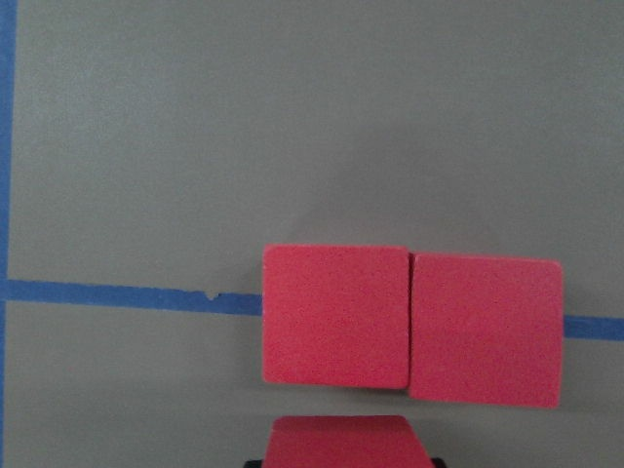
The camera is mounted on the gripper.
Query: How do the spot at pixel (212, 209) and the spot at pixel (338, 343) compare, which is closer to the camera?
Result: spot at pixel (338, 343)
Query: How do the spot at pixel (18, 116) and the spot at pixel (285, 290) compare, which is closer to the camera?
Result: spot at pixel (285, 290)
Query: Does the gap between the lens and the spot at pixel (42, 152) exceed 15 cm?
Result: Yep
